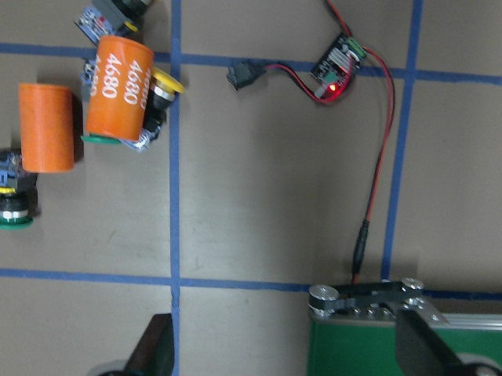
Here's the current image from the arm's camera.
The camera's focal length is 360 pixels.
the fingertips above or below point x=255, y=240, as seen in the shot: Below
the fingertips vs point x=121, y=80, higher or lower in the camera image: Lower
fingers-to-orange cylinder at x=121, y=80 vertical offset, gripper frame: Up: 14 cm
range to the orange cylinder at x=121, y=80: 32 cm
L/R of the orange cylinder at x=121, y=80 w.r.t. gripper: Left
